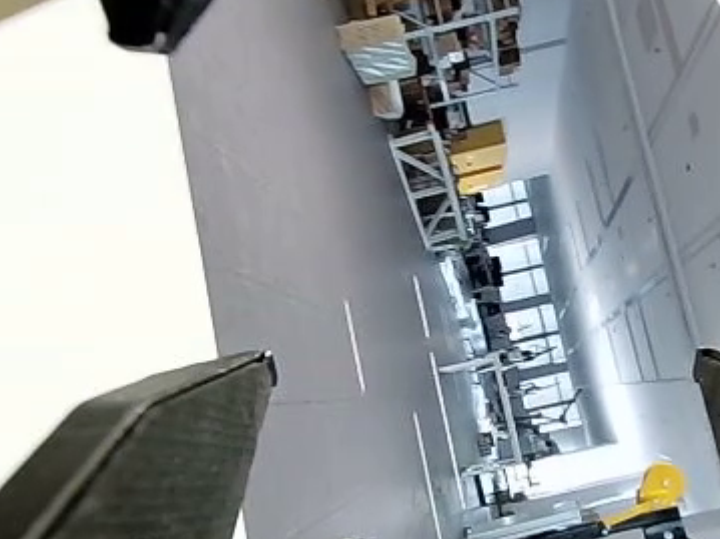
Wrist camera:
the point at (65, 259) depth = 31.9 centimeters
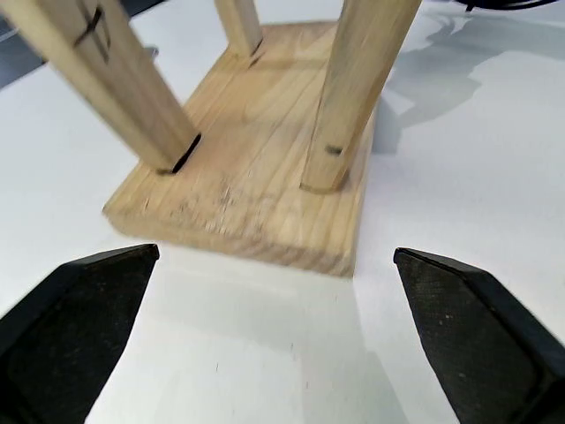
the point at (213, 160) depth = 16.7 centimeters
